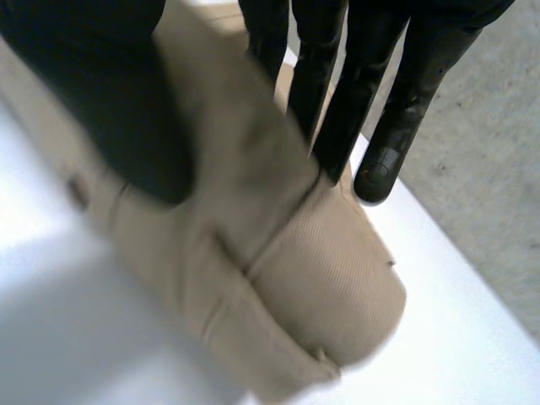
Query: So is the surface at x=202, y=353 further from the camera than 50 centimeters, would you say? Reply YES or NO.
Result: NO
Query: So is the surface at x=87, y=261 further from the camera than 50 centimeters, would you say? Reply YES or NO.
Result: NO
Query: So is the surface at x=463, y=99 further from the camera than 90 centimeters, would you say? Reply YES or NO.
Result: NO
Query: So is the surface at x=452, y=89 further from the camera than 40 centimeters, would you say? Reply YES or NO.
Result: YES
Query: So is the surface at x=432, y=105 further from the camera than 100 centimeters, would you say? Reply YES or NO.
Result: NO
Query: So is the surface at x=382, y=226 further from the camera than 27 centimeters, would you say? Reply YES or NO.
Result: YES
